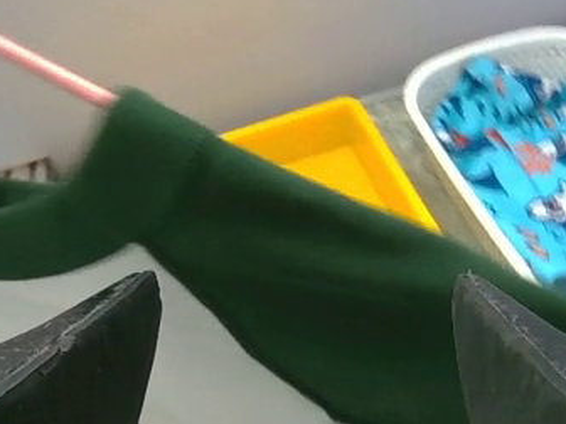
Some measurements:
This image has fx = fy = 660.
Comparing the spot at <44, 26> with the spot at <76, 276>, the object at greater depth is the spot at <44, 26>.
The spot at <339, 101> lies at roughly 28 inches from the camera.
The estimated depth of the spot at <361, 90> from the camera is 34 inches.
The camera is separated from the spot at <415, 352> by 7 inches.
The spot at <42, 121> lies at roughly 30 inches from the camera.
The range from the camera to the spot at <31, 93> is 29 inches.
